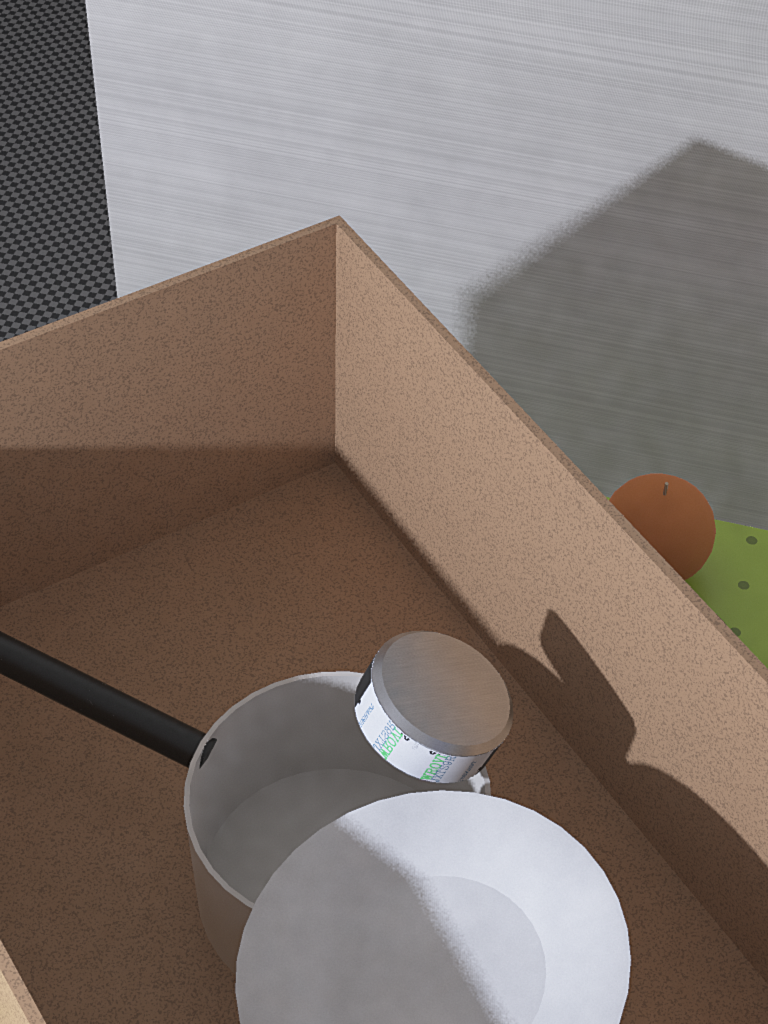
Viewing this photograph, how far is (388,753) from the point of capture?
1.026 m

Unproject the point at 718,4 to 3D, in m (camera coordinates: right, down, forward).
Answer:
(0.246, -0.373, 1.387)

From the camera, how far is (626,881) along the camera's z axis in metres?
1.121

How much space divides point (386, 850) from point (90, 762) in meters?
0.249

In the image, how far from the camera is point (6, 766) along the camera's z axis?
116.6 centimetres

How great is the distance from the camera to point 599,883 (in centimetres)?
96.3

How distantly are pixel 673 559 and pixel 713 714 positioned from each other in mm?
237

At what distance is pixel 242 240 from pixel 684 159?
0.409 m

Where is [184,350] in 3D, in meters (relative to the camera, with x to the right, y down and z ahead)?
(-0.125, -0.101, 1.187)

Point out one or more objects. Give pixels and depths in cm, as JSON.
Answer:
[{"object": "can", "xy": [433, 707], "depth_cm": 102.7}]

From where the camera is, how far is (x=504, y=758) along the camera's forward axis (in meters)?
1.178

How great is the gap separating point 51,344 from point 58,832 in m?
0.292

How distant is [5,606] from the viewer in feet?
4.106

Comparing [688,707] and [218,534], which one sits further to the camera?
[218,534]

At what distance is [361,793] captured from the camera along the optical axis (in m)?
1.154

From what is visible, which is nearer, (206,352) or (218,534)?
(206,352)

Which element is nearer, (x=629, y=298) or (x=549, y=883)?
(x=549, y=883)

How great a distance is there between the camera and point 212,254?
169.8cm
